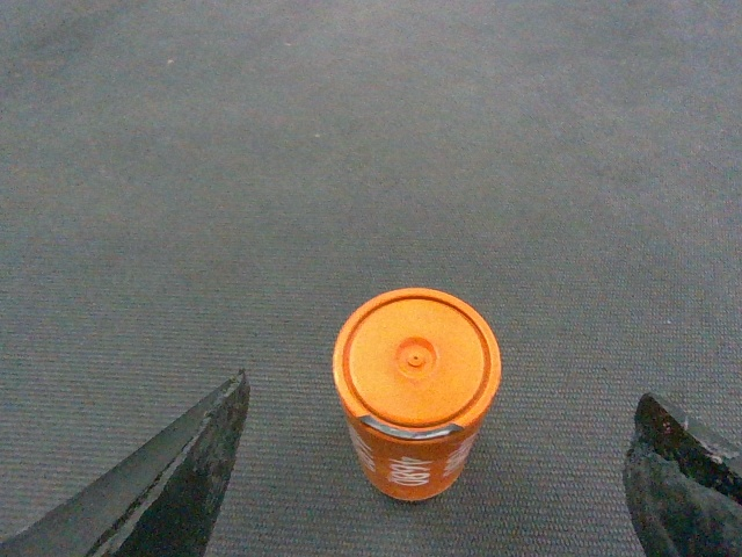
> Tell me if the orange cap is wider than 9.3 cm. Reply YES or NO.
NO
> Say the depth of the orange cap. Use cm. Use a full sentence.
Along the camera's viewing axis, the orange cap is 12.3 cm out.
